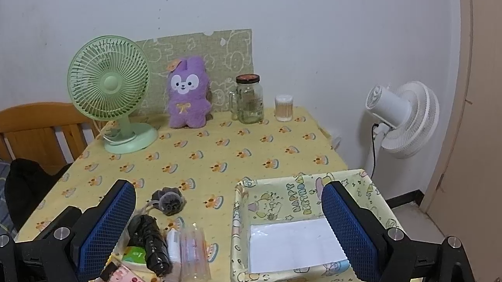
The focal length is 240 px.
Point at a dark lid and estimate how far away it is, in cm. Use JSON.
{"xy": [248, 78], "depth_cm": 69.5}
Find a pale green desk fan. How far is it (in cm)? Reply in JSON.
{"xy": [108, 72], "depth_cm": 50.2}
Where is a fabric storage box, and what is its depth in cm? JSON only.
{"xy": [280, 226], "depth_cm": 33.7}
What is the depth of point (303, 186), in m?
0.320
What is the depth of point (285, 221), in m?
0.339
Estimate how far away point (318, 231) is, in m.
0.319
